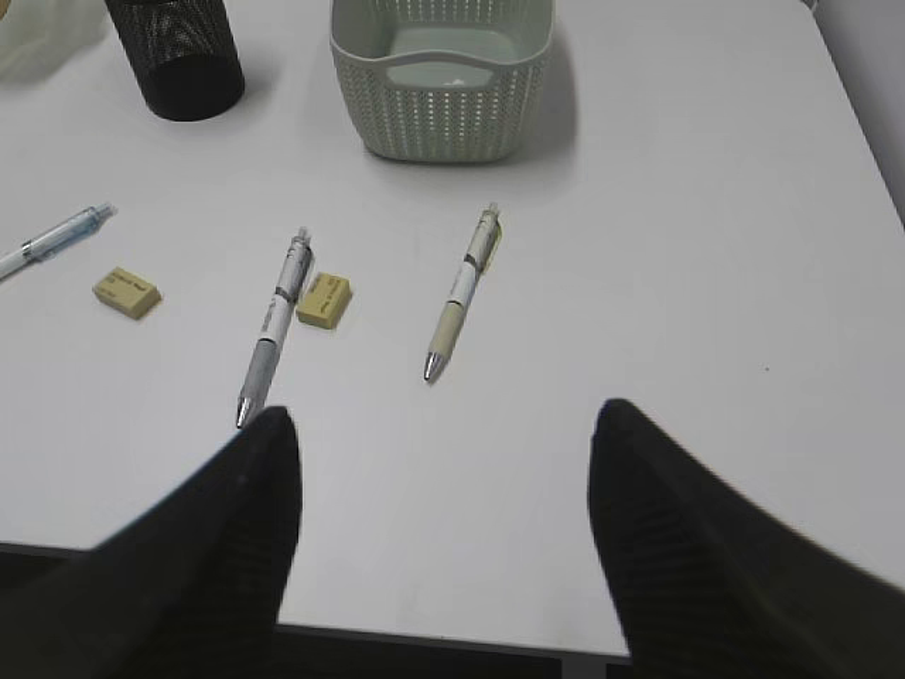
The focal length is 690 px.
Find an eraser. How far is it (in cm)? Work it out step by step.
Position in the image: (120, 290)
Edge pixels: (103, 279), (151, 306)
Apparent size = sqrt((151 - 103)**2 + (306 - 279)**2) = 55 px
Actual size ~ 3.3 cm
Distance = focal length * actual size / apparent size = 690 * 3.3 / 55 = 41.4 cm
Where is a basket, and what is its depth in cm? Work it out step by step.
Position in the image: (441, 77)
Edge pixels: (340, 81), (542, 81)
Apparent size = 542 - 340 = 202 px
Actual size ~ 13.2 cm
Distance = focal length * actual size / apparent size = 690 * 13.2 / 202 = 45.1 cm
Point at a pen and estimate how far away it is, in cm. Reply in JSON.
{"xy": [488, 232], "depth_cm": 44.9}
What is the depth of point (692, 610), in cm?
7.9
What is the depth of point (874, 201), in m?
0.479
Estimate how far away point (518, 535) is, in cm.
33.8
